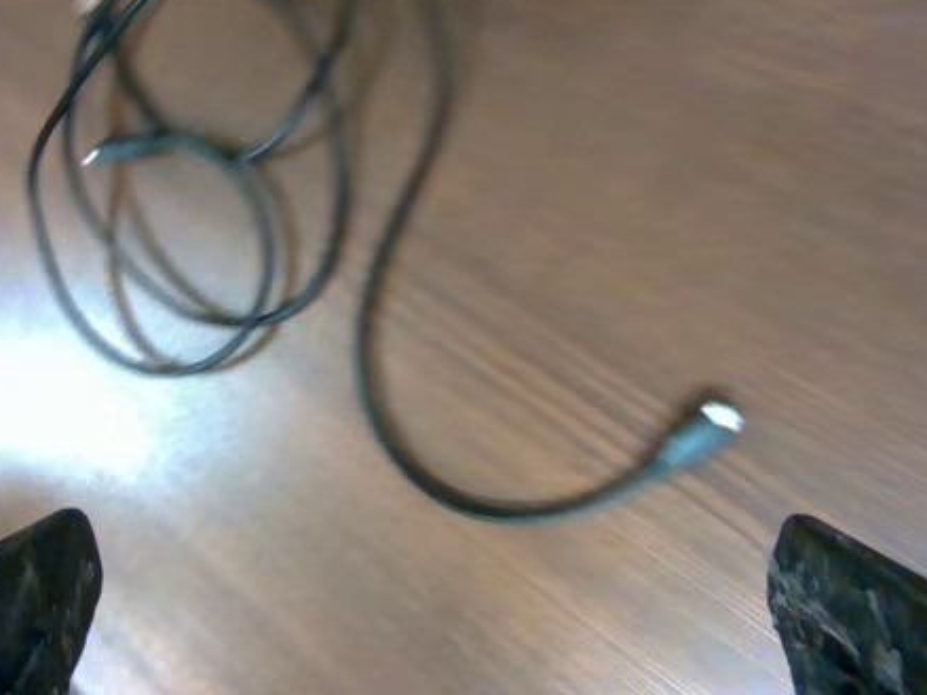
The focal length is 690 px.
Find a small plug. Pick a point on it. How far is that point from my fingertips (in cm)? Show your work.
Where the fingertips would meet: at (434, 563), depth ~ 9.5 cm
Small plug: at (716, 421), depth ~ 28.6 cm
Forward = object depth - fingertip depth = 28.6 - 9.5 = 19.1 cm
Right of the fingertips ~ 11.7 cm
Down from the fingertips ~ 1.1 cm
Distance = sqrt(forward**2 + right**2 + down**2) = sqrt(19.1**2 + 11.7**2 + 1.1**2) = 22.4 cm
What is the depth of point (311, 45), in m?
0.377
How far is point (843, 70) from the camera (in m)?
0.280
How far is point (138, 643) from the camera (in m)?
0.401
